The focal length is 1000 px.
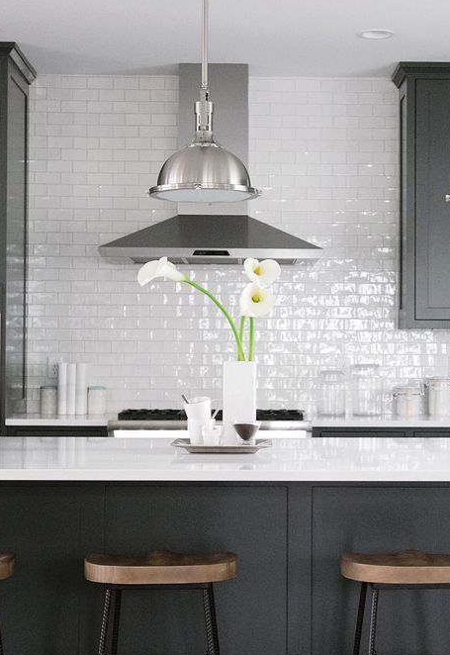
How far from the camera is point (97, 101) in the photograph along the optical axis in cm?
570

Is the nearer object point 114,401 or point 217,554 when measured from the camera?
point 217,554

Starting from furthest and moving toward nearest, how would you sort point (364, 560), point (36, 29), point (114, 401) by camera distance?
point (114, 401) → point (36, 29) → point (364, 560)

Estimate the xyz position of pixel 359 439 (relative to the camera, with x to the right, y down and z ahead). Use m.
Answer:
(0.53, 0.44, 3.92)

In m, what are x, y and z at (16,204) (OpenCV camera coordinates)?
(-1.11, -0.66, 5.32)

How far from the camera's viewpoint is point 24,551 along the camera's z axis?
3.38 meters

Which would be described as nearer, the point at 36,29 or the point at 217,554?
the point at 217,554

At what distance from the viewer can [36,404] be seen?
567 cm

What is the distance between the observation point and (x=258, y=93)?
5.75 metres

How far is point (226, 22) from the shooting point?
15.5 feet

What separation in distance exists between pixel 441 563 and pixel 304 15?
270 centimetres

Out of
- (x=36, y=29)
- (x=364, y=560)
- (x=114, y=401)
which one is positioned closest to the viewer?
(x=364, y=560)

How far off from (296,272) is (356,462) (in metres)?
2.77

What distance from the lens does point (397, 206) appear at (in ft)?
19.0

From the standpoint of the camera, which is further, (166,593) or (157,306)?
(157,306)

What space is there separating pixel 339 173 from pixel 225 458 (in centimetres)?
288

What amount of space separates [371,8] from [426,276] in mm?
1499

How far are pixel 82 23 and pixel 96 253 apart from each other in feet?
4.59

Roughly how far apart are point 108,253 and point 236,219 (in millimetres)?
707

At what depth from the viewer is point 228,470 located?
2909 mm

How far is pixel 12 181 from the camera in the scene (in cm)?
520

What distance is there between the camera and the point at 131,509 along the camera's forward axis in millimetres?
3403

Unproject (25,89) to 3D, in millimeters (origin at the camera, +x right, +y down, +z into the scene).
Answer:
(-1110, -1320, 5552)
